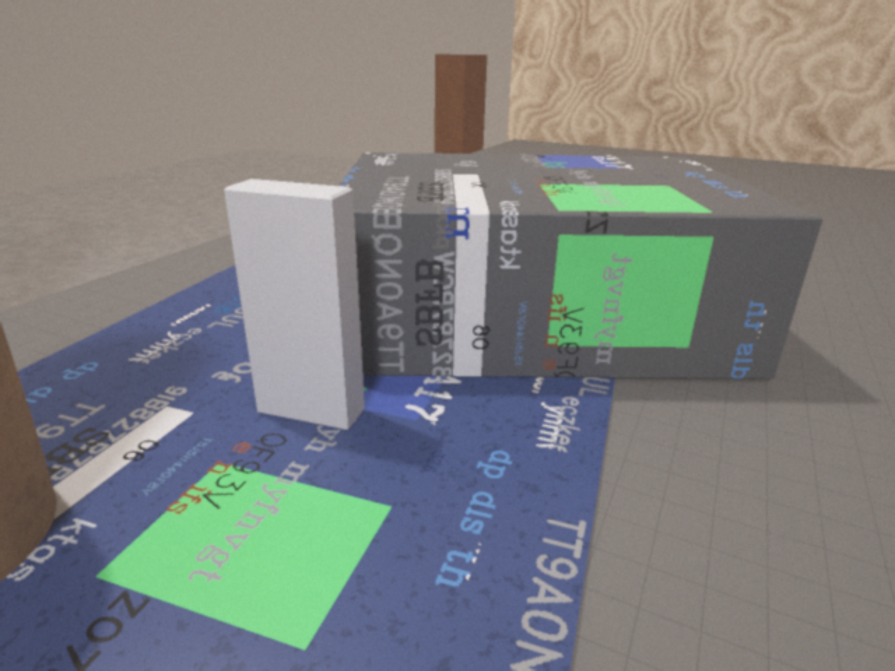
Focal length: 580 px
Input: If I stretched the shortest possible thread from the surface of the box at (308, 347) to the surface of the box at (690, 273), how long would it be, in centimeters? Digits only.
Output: 1.9
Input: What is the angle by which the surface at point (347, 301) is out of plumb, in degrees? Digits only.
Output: 0
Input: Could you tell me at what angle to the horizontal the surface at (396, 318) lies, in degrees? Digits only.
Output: 90
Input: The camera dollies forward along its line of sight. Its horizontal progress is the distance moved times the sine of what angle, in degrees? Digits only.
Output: 64
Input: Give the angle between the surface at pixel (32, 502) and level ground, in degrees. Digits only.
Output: 88
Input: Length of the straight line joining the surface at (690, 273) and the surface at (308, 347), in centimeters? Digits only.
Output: 14.9
